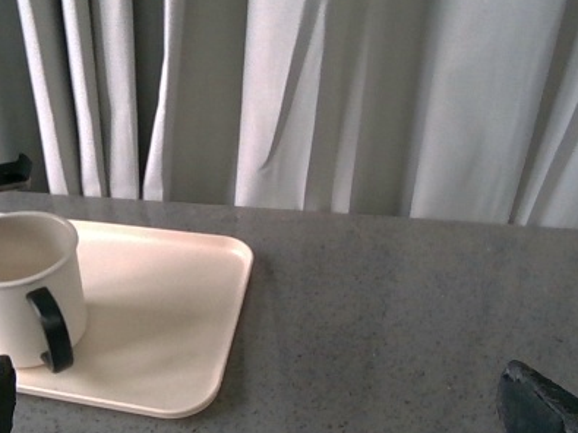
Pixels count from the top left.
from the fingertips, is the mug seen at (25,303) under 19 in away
yes
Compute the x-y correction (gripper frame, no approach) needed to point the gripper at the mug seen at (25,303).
5.2 in to the left, 6.3 in down
